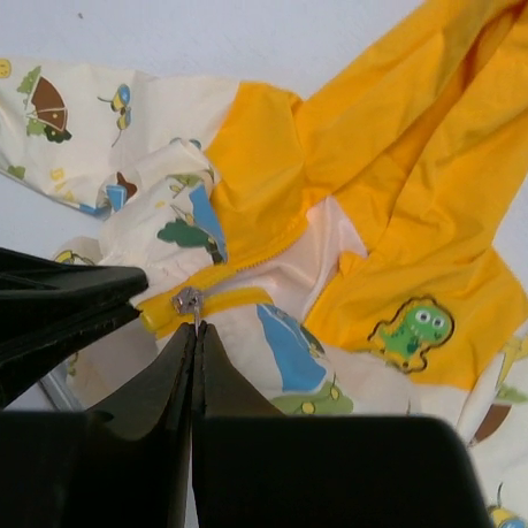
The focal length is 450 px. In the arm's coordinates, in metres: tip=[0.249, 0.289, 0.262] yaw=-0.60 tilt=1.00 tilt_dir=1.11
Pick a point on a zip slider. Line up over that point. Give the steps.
Zip slider: at (188, 301)
Where the gripper would land: (269, 329)
Error right in the image ≈ -0.006 m
Error up in the image ≈ 0.010 m
Image right, in the arm's axes = (cos(yaw), sin(yaw)) = (cos(-0.60), sin(-0.60)) = (0.825, -0.565)
Image up, in the arm's axes = (-sin(yaw), cos(yaw)) = (0.565, 0.825)
Move = error right · image right + error up · image up = -0.006 · (0.825, -0.565) + 0.010 · (0.565, 0.825) = (0.001, 0.012) m
New position = tip + move = (0.249, 0.289) + (0.001, 0.012) = (0.250, 0.301) m
Distance to move = √(0.001² + 0.012²) = 0.012 m
Lined up already (within 0.02 m)? 0.012 < 0.02, so yes
